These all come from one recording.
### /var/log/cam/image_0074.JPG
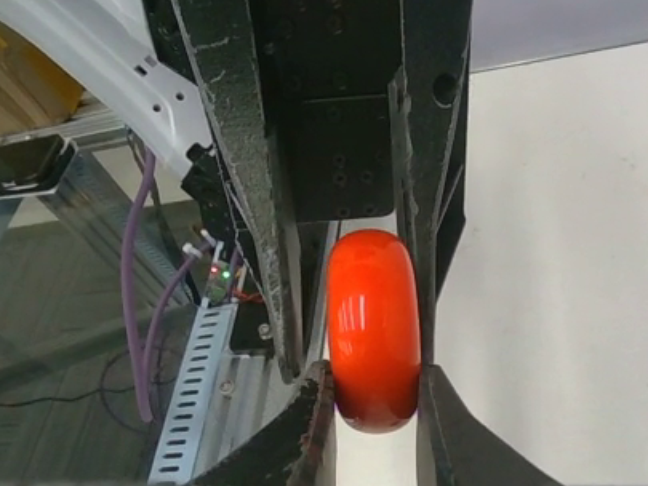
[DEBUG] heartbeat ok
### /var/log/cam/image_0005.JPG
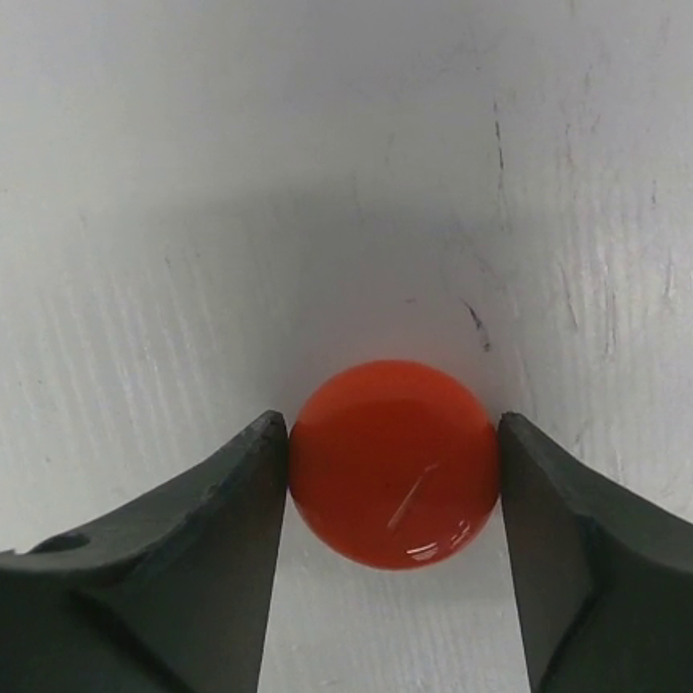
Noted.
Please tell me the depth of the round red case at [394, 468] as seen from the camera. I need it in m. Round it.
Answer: 0.13 m
